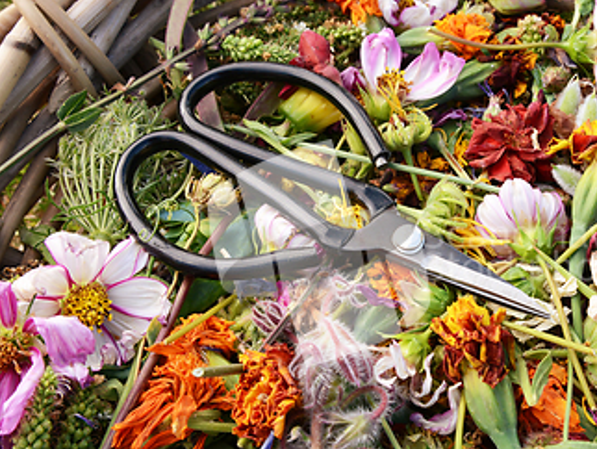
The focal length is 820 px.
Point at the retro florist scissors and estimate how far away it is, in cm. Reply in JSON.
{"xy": [301, 216], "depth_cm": 30.8}
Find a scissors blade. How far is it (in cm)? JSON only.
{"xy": [440, 260], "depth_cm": 30.0}
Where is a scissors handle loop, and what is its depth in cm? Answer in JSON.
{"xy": [282, 78], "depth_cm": 34.2}
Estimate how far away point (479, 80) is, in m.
0.36
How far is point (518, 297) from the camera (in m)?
0.29
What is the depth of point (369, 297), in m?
0.30
